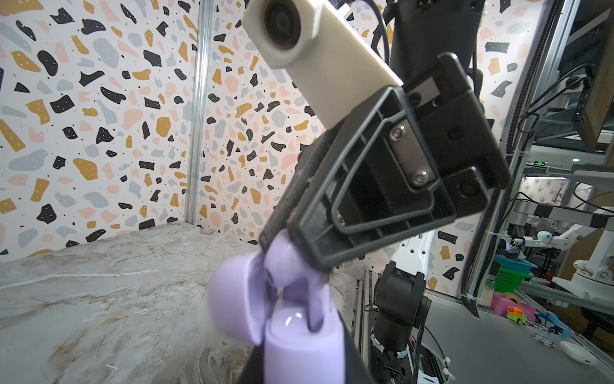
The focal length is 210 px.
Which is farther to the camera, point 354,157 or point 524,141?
point 524,141

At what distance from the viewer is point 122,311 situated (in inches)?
15.19

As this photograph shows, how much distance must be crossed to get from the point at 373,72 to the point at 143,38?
2.664ft

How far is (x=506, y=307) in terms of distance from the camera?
0.614m

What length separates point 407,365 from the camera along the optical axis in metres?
0.376

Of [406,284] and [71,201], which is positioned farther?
[71,201]

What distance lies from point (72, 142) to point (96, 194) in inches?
5.33

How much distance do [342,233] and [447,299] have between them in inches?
30.01

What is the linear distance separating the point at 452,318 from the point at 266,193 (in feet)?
2.208

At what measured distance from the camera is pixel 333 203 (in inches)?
2.76

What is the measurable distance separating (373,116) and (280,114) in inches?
29.67

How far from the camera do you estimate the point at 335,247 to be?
2.65 inches

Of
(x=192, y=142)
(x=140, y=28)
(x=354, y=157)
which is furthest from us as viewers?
(x=192, y=142)

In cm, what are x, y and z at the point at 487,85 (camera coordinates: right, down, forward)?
(49.1, -29.1, 57.5)

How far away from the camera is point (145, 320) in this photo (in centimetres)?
37.7

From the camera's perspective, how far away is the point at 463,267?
0.654 metres

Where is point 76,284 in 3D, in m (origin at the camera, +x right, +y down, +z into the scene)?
(-0.450, 0.150, 0.429)

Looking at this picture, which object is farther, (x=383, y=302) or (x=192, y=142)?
(x=192, y=142)

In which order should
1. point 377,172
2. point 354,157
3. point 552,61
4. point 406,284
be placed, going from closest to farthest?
point 354,157, point 377,172, point 406,284, point 552,61

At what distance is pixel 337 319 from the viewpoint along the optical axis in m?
0.062

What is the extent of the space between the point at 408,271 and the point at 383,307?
0.072 meters

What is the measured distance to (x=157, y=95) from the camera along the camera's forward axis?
698mm

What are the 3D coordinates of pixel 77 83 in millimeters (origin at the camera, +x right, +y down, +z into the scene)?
(-537, -267, 515)
